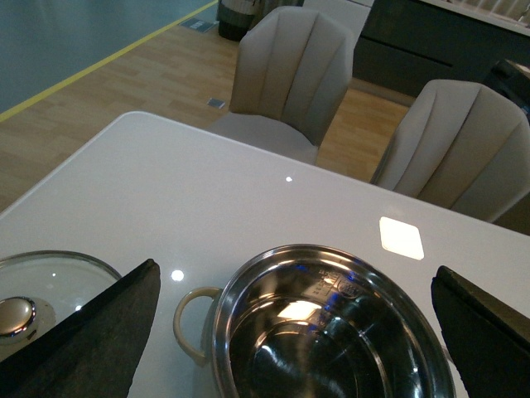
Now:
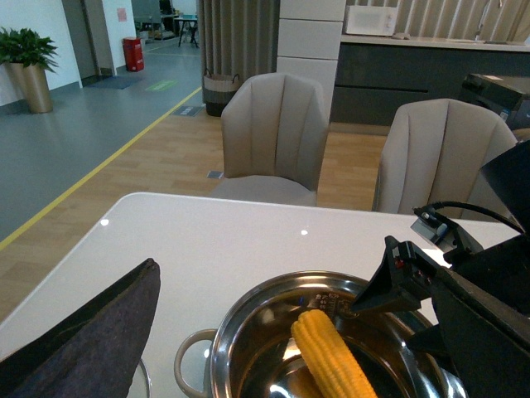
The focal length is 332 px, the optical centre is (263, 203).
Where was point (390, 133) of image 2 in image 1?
[413, 107]
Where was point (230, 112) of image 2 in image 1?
[250, 41]
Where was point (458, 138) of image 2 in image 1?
[477, 128]
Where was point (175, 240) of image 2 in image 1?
[176, 173]
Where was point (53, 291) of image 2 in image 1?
[43, 202]
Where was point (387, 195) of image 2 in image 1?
[390, 169]
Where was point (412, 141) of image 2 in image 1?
[431, 120]
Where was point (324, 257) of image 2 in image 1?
[323, 223]
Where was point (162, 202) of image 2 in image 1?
[166, 128]
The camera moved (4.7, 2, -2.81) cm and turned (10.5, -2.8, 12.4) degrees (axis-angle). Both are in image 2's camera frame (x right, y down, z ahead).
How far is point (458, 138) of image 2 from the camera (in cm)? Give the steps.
Same point in image 1: (477, 128)
Lens distortion: small
Corrected for the turn = (477, 128) rotated by (-10.5, 2.8, -12.4) degrees = (477, 143)
Parallax in x = 477 - 458 = 19 px
Pixels from centre = 477 - 263 = 214 px
Depth = (focal length × move right - pixels from centre × move ahead) / parallax = (332 × 4.7 - 214 × (-2.81)) / 19 = (1560.4 - (-601.34)) / 19 = 2161.74 / 19 = 113.8 cm
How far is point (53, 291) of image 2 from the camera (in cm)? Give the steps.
Same point in image 1: (43, 202)
Lens distortion: small
Corrected for the turn = (43, 202) rotated by (-10.5, 2.8, -12.4) degrees = (71, 308)
Parallax in x = 71 - 53 = 18 px
Pixels from centre = 71 - 263 = -192 px
Depth = (focal length × move right - pixels from centre × move ahead) / parallax = (332 × 4.7 - (-192) × (-2.81)) / 18 = (1560.4 - 539.52) / 18 = 1020.88 / 18 = 56.7 cm
